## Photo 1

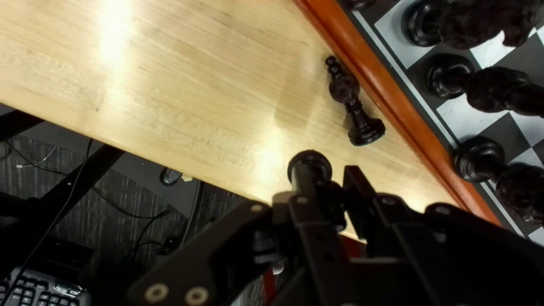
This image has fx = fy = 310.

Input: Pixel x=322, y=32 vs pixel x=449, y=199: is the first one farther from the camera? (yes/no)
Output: no
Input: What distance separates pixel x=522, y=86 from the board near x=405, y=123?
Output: 3.4 inches
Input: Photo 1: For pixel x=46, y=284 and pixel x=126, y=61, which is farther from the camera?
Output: pixel x=46, y=284
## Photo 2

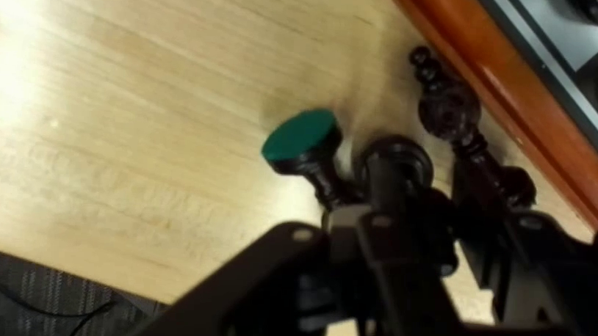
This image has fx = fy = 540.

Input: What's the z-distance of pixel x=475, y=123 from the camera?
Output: 7.1 inches
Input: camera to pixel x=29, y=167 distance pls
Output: 8.0 inches
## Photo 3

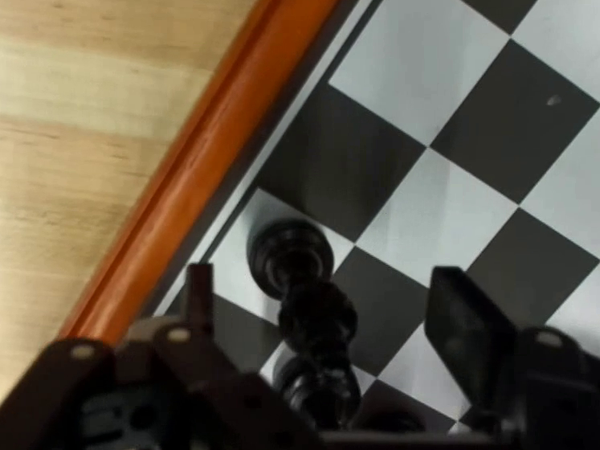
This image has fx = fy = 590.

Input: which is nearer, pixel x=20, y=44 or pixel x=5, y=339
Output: pixel x=20, y=44
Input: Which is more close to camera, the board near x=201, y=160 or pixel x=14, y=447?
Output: pixel x=14, y=447
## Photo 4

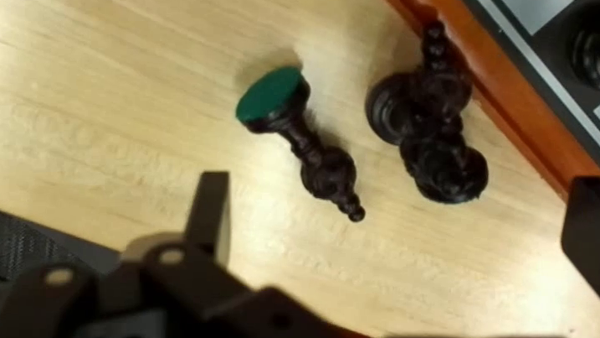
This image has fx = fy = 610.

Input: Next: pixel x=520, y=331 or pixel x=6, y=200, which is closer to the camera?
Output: pixel x=6, y=200
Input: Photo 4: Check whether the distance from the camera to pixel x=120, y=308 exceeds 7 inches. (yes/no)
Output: no
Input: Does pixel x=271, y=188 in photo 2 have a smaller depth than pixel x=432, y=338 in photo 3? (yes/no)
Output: no
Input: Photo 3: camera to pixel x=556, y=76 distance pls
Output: 7.7 inches
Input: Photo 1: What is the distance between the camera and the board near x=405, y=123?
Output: 9.3 inches
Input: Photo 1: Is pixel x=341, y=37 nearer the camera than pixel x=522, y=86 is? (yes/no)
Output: no
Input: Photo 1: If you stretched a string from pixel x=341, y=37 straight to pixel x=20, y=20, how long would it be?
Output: 8.7 inches
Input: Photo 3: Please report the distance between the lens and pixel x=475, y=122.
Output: 7.7 inches
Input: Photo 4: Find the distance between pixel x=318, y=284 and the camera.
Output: 10.8 inches
